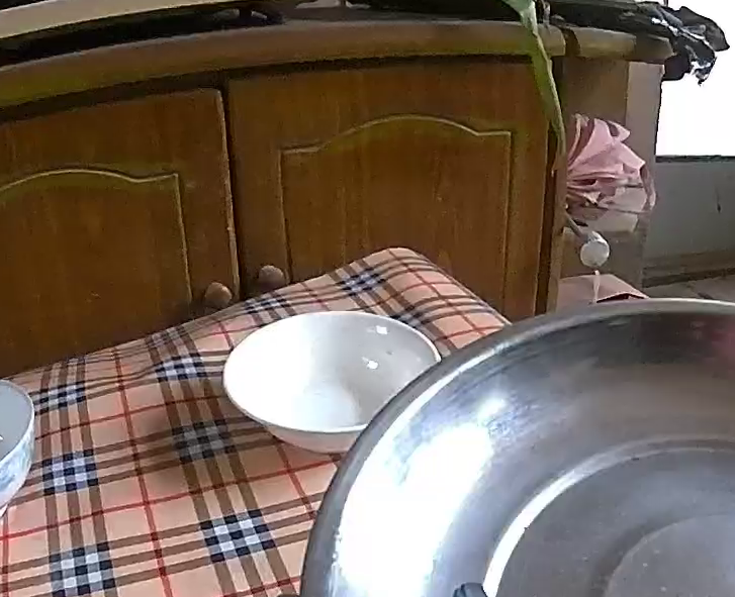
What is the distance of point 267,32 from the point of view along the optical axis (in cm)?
72.5

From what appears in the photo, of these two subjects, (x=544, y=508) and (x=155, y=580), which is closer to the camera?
(x=544, y=508)

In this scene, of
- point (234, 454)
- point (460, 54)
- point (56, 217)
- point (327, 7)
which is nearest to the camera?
point (234, 454)

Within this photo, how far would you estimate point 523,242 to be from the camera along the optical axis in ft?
3.04

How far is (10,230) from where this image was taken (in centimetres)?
70.7

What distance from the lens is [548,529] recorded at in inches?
7.30

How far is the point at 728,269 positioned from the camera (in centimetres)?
198.1

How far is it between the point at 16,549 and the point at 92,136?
423 mm

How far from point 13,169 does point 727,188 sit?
1818mm

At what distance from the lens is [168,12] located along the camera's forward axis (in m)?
0.77

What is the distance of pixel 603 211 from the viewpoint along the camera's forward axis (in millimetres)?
1088

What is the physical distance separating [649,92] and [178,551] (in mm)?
1407

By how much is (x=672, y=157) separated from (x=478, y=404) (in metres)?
1.82

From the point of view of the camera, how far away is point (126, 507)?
1.555 ft

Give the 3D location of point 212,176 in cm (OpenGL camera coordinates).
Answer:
(-15.9, 13.0, -76.5)

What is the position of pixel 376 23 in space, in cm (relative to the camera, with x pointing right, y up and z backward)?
(0.8, 29.6, -76.9)

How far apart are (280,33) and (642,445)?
0.63 meters

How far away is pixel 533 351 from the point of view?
208mm

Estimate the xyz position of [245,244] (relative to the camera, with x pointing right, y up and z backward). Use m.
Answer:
(-0.131, 0.060, -0.805)

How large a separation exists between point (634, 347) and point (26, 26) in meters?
0.72

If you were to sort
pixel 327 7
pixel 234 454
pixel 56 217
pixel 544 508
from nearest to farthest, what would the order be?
pixel 544 508
pixel 234 454
pixel 56 217
pixel 327 7

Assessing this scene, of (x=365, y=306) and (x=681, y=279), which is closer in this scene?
(x=365, y=306)

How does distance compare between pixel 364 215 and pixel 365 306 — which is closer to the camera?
pixel 365 306
